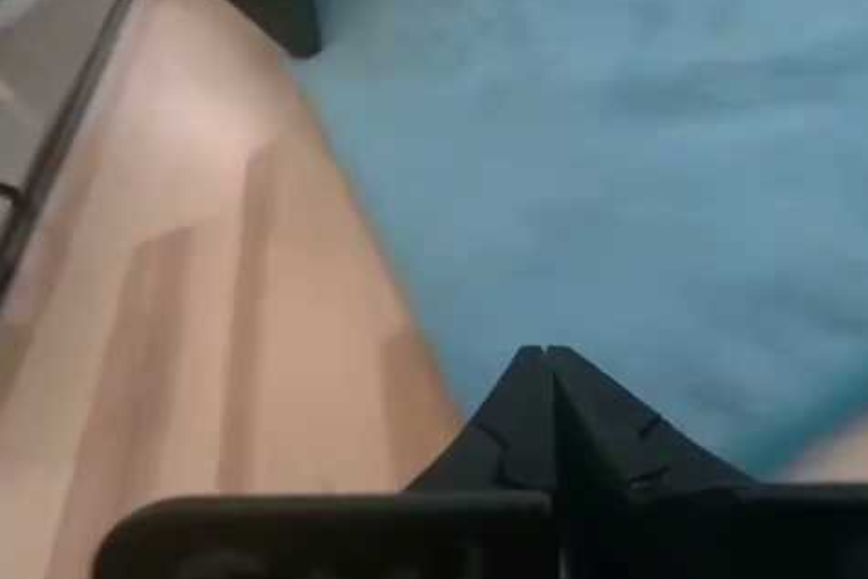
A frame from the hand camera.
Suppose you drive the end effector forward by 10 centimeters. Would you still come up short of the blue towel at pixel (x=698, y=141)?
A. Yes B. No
B
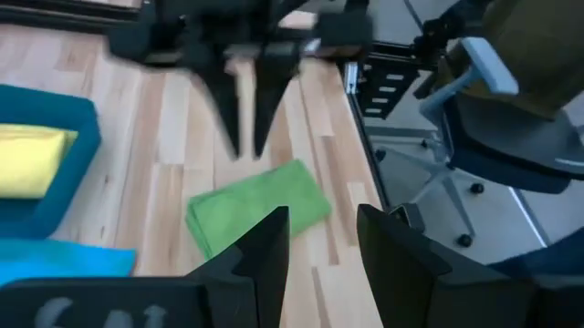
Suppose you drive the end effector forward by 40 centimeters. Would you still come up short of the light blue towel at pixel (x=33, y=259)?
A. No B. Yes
A
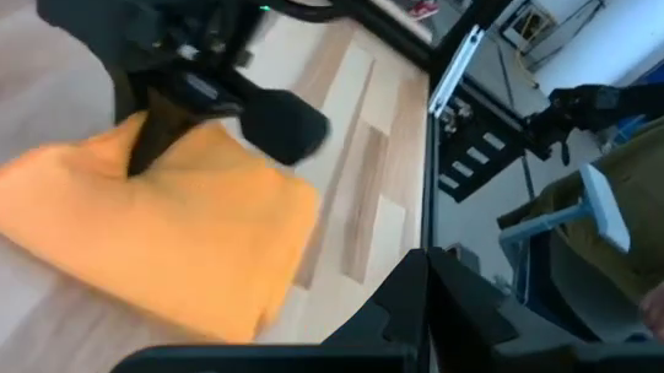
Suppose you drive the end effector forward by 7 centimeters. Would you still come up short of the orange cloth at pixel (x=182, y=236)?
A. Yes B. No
A
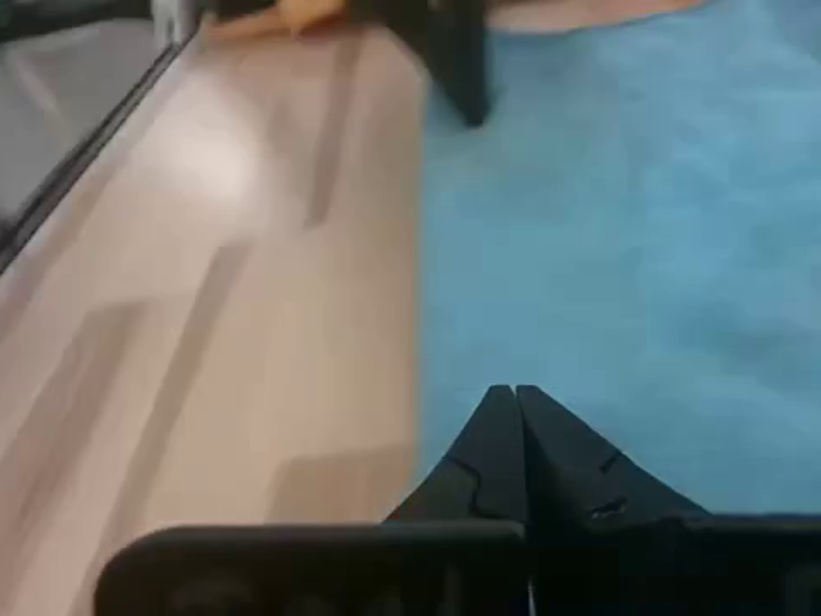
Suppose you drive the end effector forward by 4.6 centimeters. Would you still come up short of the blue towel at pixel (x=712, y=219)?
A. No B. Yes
B
